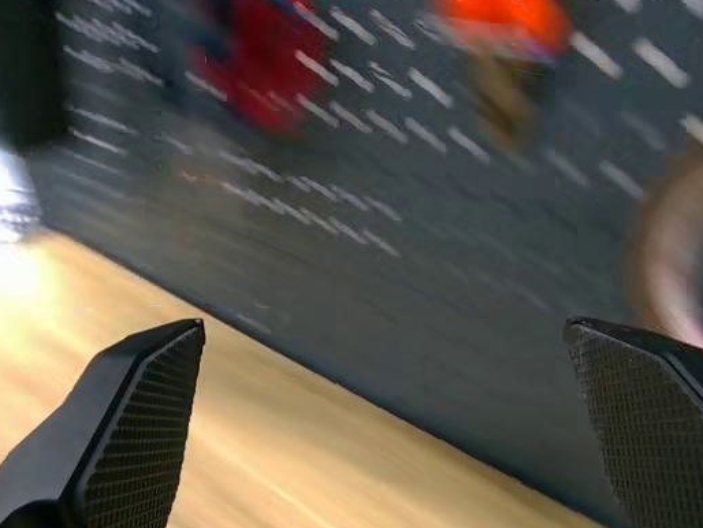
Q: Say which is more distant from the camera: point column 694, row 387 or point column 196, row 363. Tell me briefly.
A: Probably point column 196, row 363.
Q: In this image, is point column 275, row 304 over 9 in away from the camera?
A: Yes.
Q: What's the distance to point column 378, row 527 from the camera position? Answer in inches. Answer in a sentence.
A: The depth is 13.0 in.
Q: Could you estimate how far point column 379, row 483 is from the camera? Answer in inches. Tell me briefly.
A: 13.9 in or so.
